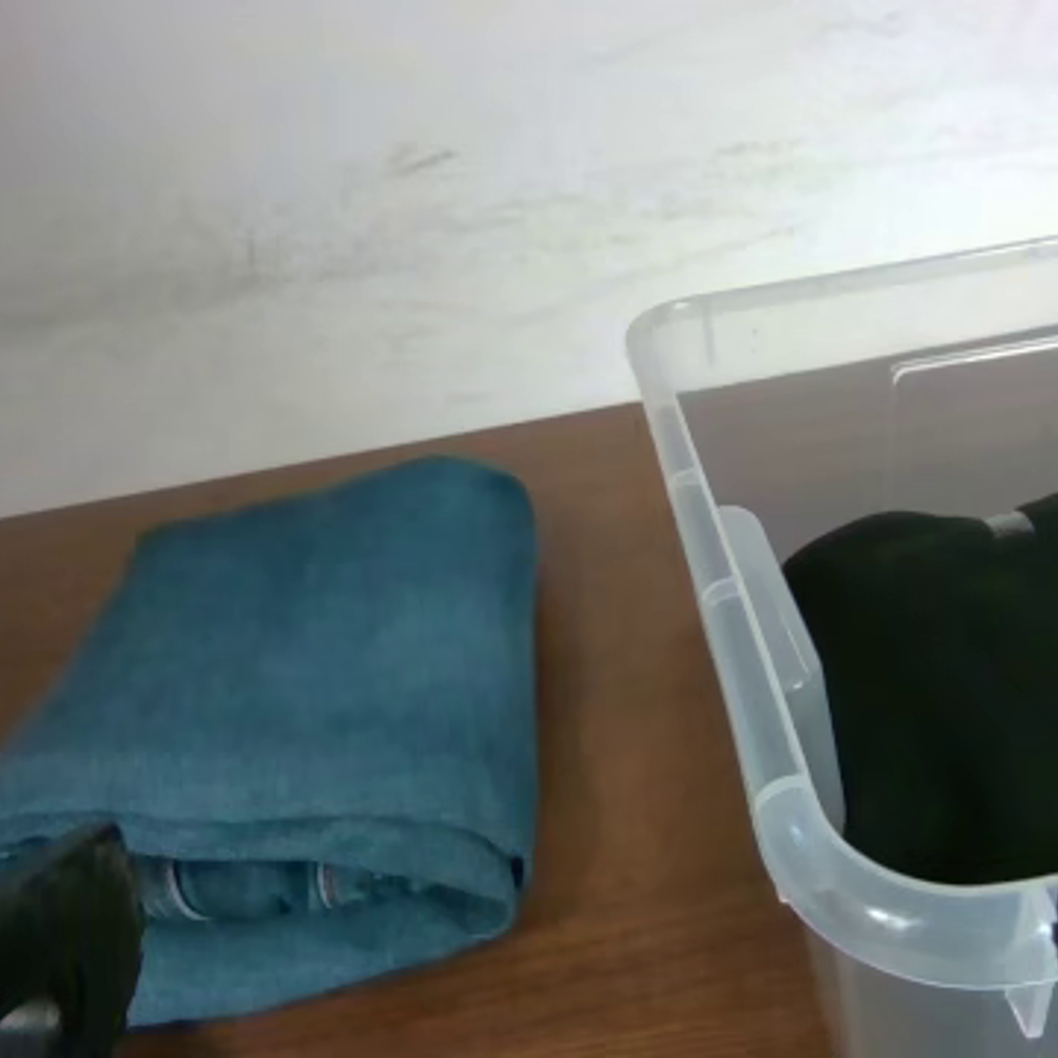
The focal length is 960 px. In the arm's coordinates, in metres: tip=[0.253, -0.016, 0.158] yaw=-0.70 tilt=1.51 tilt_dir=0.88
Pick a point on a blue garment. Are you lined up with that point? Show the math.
Blue garment: pixel (283, 721)
Spot straight below the gripper: below the image
Offset right in the image ≈ -0.127 m
Offset up in the image ≈ 0.178 m
Image right, in the arm's axes = (cos(yaw), sin(yaw)) = (cos(-0.70), sin(-0.70)) = (0.765, -0.644)
Image up, in the arm's axes = (-sin(yaw), cos(yaw)) = (0.644, 0.765)
Move = offset right × image right + offset up × image up = -0.127 × (0.765, -0.644) + 0.178 × (0.644, 0.765) = (0.017, 0.218) m
Target = tip + move = (0.253, -0.016) + (0.017, 0.218) = (0.270, 0.202) m
Distance to move = √(0.017² + 0.218²) = 0.219 m
Lined up (within 0.02 m)? 0.219 ≥ 0.02, so no
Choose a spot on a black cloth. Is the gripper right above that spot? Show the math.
Black cloth: pixel (974, 689)
Spot straight below the gripper: below the image
Offset right in the image ≈ 0.082 m
Offset up in the image ≈ 0.129 m
Image right, in the arm's axes = (cos(yaw), sin(yaw)) = (cos(-0.70), sin(-0.70)) = (0.765, -0.644)
Image up, in the arm's axes = (-sin(yaw), cos(yaw)) = (0.644, 0.765)
Move = offset right × image right + offset up × image up = 0.082 × (0.765, -0.644) + 0.129 × (0.644, 0.765) = (0.146, 0.046) m
Target = tip + move = (0.253, -0.016) + (0.146, 0.046) = (0.399, 0.030) m
Distance to move = √(0.146² + 0.046²) = 0.153 m
Lined up (within 0.02 m)? 0.153 ≥ 0.02, so no
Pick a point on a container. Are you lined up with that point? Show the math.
Container: pixel (947, 383)
Spot straight below the gripper: below the image
Offset right in the image ≈ 0.121 m
Offset up in the image ≈ 0.283 m
Image right, in the arm's axes = (cos(yaw), sin(yaw)) = (cos(-0.70), sin(-0.70)) = (0.765, -0.644)
Image up, in the arm's axes = (-sin(yaw), cos(yaw)) = (0.644, 0.765)
Move = offset right × image right + offset up × image up = 0.121 × (0.765, -0.644) + 0.283 × (0.644, 0.765) = (0.275, 0.139) m
Target = tip + move = (0.253, -0.016) + (0.275, 0.139) = (0.528, 0.123) m
Distance to move = √(0.275² + 0.139²) = 0.308 m
Lined up (within 0.02 m)? 0.308 ≥ 0.02, so no
